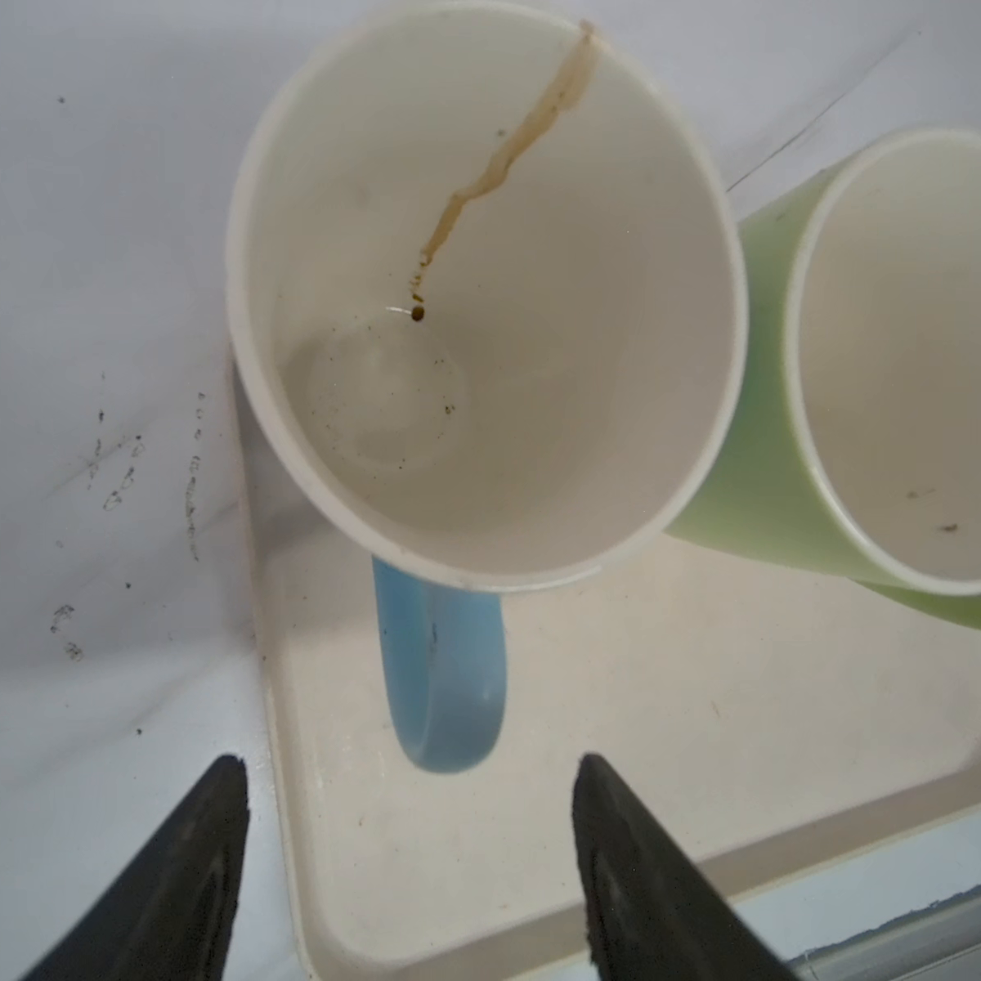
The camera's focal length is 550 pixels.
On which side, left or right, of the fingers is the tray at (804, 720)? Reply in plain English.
To center on the tray at (804, 720), the arm must translate right.
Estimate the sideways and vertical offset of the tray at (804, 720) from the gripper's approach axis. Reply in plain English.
To line the gripper up with the tray at (804, 720) in its own frame, it should move 155 millimeters to the right and 90 millimeters down.
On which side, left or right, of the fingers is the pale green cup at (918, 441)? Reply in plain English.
To center on the pale green cup at (918, 441), the arm must translate right.
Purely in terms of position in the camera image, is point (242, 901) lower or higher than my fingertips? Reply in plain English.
Point (242, 901) is lower in the camera image.
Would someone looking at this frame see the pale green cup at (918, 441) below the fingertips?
No.
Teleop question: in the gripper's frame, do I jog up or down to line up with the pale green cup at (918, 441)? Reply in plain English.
To aim directly at the pale green cup at (918, 441), the end effector must shift, in its own frame, up.
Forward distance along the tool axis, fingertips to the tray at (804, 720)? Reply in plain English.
Along the tool axis, the tray at (804, 720) sits beyond the tool tip by 91 millimeters.
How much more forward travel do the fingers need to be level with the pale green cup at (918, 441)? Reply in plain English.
The along-axis distance from the fingertips to the pale green cup at (918, 441) works out to 63 millimeters.
